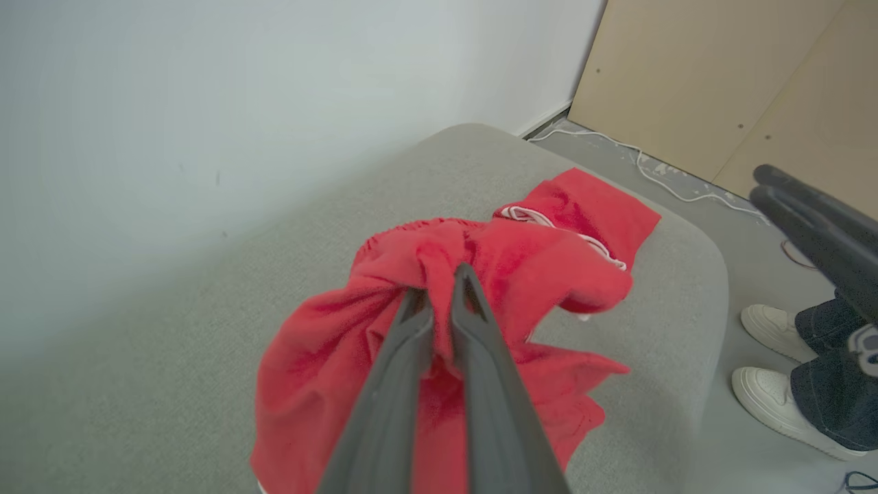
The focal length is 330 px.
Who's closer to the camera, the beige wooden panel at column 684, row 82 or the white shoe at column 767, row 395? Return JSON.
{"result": "white shoe"}

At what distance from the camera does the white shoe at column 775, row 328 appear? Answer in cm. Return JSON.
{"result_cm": 78.2}

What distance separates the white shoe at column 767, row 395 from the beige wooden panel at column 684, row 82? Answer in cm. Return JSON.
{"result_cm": 97.1}

